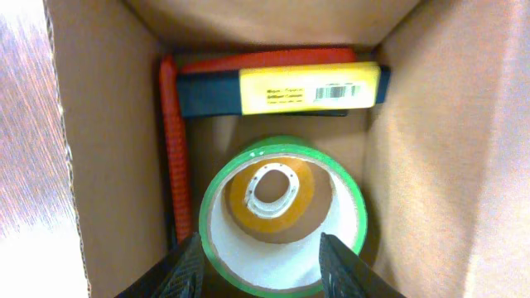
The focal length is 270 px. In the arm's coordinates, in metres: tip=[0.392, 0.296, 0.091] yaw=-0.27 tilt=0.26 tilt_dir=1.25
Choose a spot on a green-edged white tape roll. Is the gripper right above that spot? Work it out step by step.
Green-edged white tape roll: pixel (273, 269)
Where the gripper would land: (261, 180)
Offset right in the image ≈ 0.008 m
Offset up in the image ≈ -0.055 m
Image right, in the arm's axes = (cos(yaw), sin(yaw)) = (cos(-0.27), sin(-0.27)) = (0.964, -0.267)
Image up, in the arm's axes = (-sin(yaw), cos(yaw)) = (0.267, 0.964)
Move = offset right * image right + offset up * image up = 0.008 * (0.964, -0.267) + (-0.055) * (0.267, 0.964) = (-0.007, -0.055) m
New position = tip + move = (0.392, 0.296) + (-0.007, -0.055) = (0.385, 0.241) m
Distance to move = sqrt((-0.007)^2 + (-0.055)^2) = 0.055 m
Lined up (within 0.02 m)? 0.055 >= 0.02, so no
